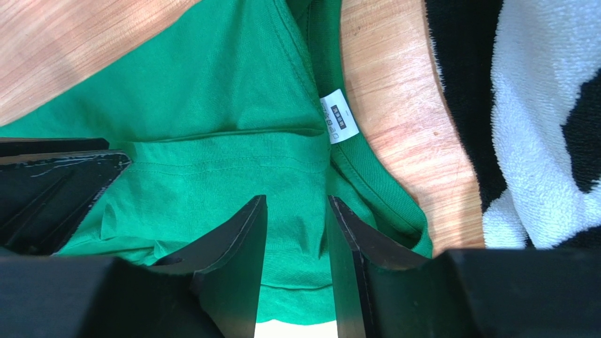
How far the fingers are from the white label at (x=343, y=129)? Use cm.
6.0
How far must you still advance to be level with the green fabric at (x=203, y=102)? Use cm.
6.8
Where's the green fabric at (x=203, y=102) relative to the claw, left or right?
left
